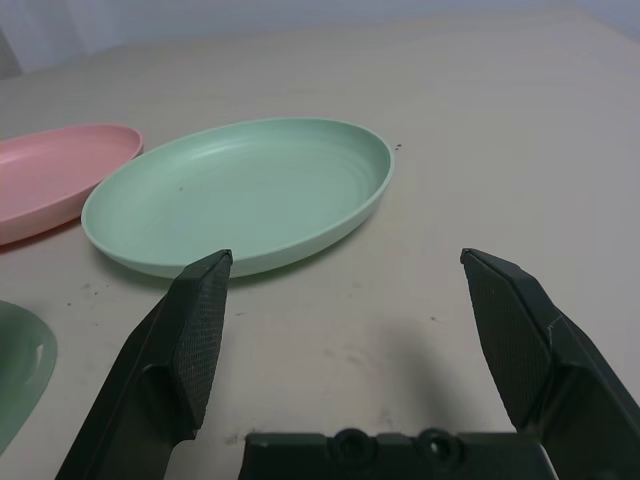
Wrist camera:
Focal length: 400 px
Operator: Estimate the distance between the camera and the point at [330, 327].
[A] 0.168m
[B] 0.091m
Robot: [A]
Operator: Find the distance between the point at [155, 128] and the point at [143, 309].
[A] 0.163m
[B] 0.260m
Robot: [B]
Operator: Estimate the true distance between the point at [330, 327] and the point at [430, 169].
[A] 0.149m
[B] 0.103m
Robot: [A]
